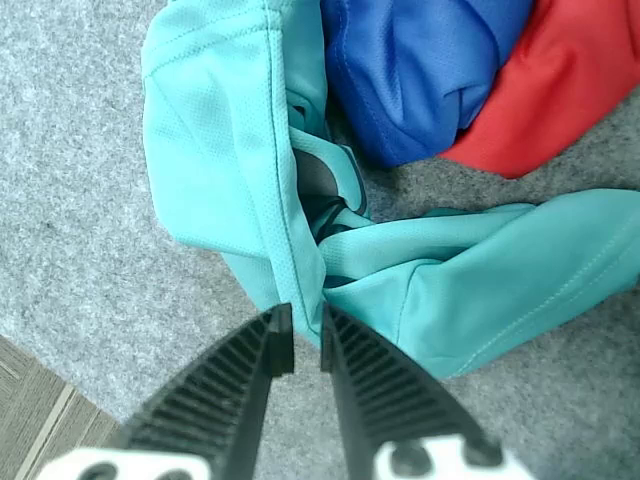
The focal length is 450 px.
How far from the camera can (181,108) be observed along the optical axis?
184mm

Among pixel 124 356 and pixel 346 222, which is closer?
pixel 346 222

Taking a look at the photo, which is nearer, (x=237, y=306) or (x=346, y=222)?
(x=346, y=222)

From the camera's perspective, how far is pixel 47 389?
3.638ft

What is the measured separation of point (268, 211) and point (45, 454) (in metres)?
1.271

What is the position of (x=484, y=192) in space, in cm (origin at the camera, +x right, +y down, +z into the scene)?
(7.9, -2.3, 21.6)

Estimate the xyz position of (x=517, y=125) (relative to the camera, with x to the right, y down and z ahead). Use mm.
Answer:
(77, -45, 175)

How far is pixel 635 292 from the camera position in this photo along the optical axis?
20.1 centimetres

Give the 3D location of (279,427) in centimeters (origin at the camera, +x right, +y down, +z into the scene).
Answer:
(-2.1, 10.0, 24.2)

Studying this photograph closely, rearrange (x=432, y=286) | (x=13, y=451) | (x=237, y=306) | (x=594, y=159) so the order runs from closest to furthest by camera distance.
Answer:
1. (x=432, y=286)
2. (x=594, y=159)
3. (x=237, y=306)
4. (x=13, y=451)

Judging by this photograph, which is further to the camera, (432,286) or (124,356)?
(124,356)

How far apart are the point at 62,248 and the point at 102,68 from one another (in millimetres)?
107

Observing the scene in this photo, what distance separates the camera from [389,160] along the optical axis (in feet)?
0.687

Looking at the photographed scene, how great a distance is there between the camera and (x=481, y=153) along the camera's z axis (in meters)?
0.185

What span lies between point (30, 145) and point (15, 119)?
20mm

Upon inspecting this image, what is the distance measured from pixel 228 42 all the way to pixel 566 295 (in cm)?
16.2

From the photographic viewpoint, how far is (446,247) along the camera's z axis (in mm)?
189

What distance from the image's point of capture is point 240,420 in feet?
0.284

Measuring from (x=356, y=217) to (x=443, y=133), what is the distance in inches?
1.95

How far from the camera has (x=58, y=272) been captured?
26.9 cm

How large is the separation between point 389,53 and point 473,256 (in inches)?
3.42

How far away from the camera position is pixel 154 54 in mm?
178

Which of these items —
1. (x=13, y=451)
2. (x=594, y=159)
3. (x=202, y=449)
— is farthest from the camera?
(x=13, y=451)
